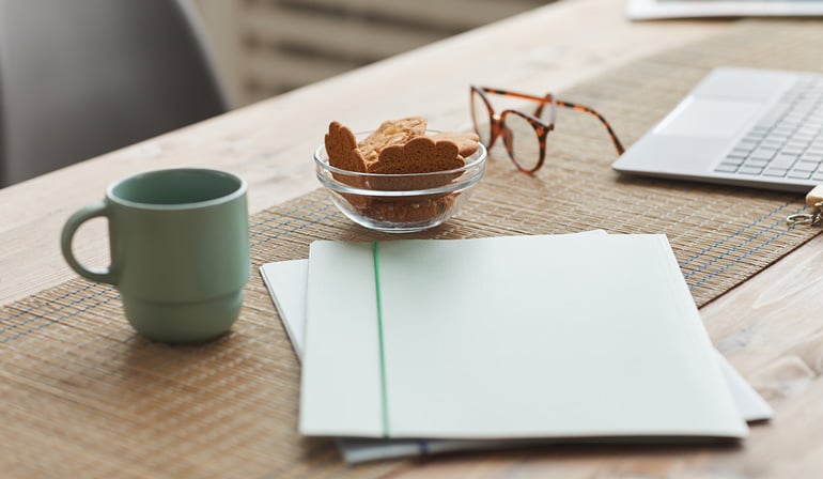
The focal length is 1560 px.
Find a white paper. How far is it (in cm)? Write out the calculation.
Position in the image: (354, 448)
Edge pixels: (294, 345), (769, 418)
Size in the image = sqrt((769 - 294)^2 + (418 - 345)^2) = 481 px
Actual size: about 27.9 cm
Depth = focal length * actual size / size in the image = 1560 * 27.9 / 481 = 90.5 cm
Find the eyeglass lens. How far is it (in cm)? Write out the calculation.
Position in the image: (521, 141)
Edge pixels: (509, 111), (533, 169)
Size in the image = sqrt((533 - 509)^2 + (169 - 111)^2) = 63 px
Actual size: about 5.3 cm
Depth = focal length * actual size / size in the image = 1560 * 5.3 / 63 = 131.2 cm
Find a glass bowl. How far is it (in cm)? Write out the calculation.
Position in the image: (400, 192)
Edge pixels: (329, 192), (470, 192)
Size in the image = 470 - 329 = 141 px
Actual size: about 9.7 cm
Depth = focal length * actual size / size in the image = 1560 * 9.7 / 141 = 107.3 cm
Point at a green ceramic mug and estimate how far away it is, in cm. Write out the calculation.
Position in the image: (174, 250)
Edge pixels: (142, 173), (208, 338)
Size in the image = sqrt((208 - 142)^2 + (338 - 173)^2) = 178 px
Actual size: about 10.4 cm
Depth = focal length * actual size / size in the image = 1560 * 10.4 / 178 = 91.1 cm
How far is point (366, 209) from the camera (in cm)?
107.8
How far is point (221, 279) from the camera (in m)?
0.919
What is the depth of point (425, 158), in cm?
105.8
